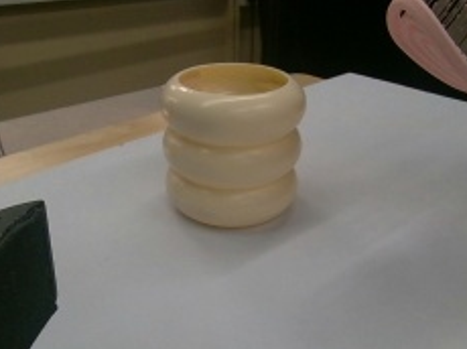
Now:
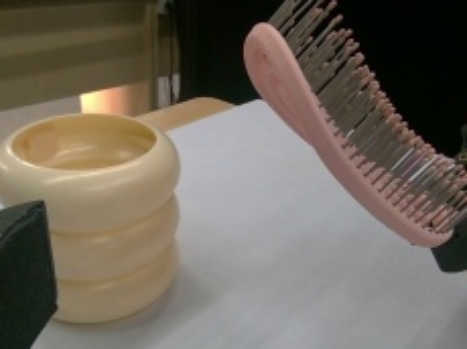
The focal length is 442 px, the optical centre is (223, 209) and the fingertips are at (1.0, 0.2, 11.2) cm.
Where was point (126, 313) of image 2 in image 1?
[257, 221]
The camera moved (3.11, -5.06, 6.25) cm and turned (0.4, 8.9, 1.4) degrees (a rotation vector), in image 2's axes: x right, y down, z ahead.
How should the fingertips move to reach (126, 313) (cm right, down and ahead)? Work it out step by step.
In image 1: (257, 221)
Lens distortion: small
Without the rotation = (257, 221) rotated by (-0.4, -8.9, -1.4) degrees = (189, 224)
Shift in y = 224 - 313 = -89 px
Pixels from centre = 224 - 209 = 15 px
Depth = (focal length × move down - pixels from centre × move ahead) / shift = (442 × (-5.06) - 15 × 6.25) / (-89) = (-2236.52 - 93.75) / (-89) = -2330.27 / (-89) = 26.2 cm
Right of the camera = (x - centre x) × depth / focal length = (126 - 223) × 26.2 / 442 = -5.7 cm
Down from the camera = (y - centre y) × depth / focal length = (313 - 209) × 26.2 / 442 = 6.2 cm
From the fingertips = (right, down, depth) - fingertips = (-5.7, 6.2, 26.2) - (1.0, 0.2, 11.2) = (-6.7, 6.0, 15.0) cm
Between the fingers? no
